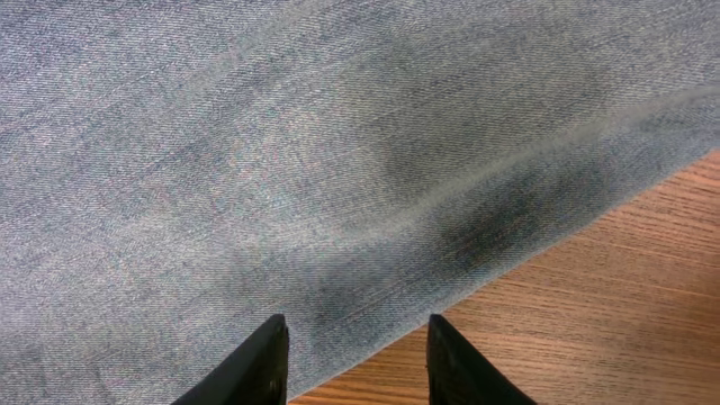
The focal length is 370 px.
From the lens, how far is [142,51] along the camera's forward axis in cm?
10.3

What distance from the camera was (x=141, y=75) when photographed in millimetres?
105

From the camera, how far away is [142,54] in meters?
0.104

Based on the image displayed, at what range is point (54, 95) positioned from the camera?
0.104 m

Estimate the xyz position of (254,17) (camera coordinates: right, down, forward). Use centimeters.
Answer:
(-3.1, -5.4, 10.4)

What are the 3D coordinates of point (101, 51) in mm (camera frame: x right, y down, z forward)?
(-74, -43, 102)

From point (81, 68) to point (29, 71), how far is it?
0.014m

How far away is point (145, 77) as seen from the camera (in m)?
0.105

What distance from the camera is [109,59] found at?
10.3 cm

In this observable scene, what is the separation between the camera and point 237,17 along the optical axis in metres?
0.104

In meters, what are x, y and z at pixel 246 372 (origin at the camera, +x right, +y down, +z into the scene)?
(-0.020, 0.030, 0.064)

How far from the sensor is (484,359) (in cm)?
6.9

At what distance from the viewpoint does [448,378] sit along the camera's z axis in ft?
0.244
